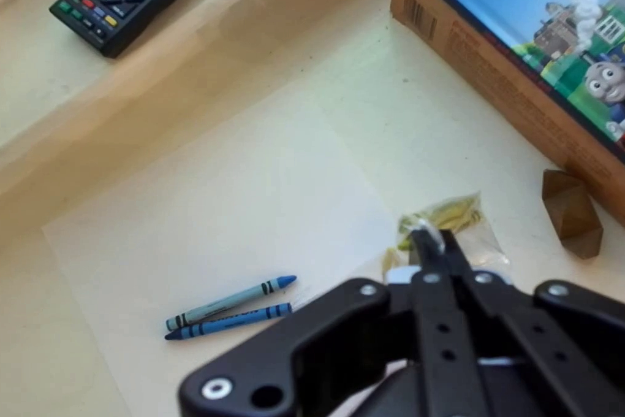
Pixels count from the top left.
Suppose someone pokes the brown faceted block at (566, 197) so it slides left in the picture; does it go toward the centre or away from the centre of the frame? toward the centre
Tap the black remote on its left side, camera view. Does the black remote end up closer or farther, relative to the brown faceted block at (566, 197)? closer
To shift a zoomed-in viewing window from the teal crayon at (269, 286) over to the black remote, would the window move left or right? left
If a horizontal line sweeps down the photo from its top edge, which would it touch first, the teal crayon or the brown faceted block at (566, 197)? the brown faceted block
